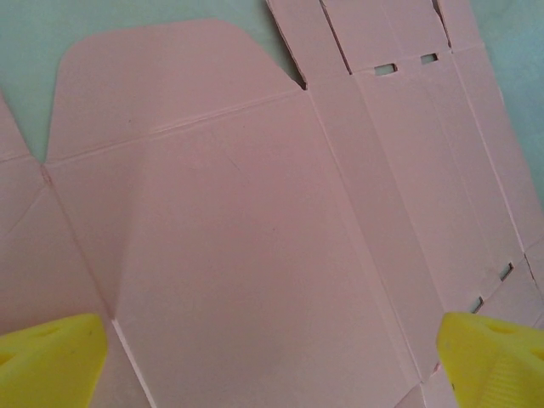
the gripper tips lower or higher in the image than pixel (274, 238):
Lower.
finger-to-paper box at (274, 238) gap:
4.5 centimeters.
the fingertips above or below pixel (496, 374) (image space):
Above.
